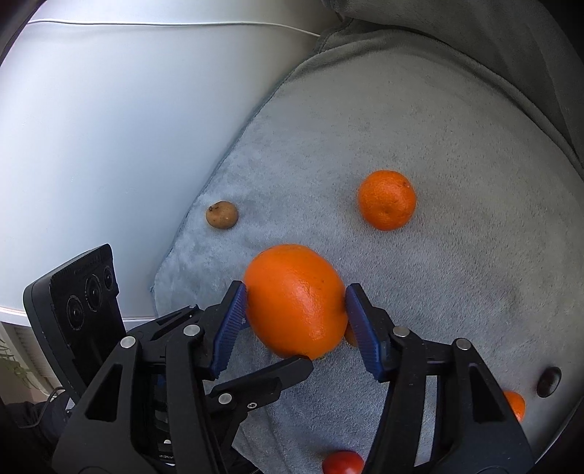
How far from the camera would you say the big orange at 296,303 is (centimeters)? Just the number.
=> 11.1
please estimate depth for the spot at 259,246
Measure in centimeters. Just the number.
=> 19.1
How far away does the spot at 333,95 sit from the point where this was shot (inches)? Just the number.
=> 7.0
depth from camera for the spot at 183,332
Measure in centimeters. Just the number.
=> 7.3
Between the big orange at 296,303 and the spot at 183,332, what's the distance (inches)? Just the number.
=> 2.3
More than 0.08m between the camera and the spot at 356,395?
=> yes
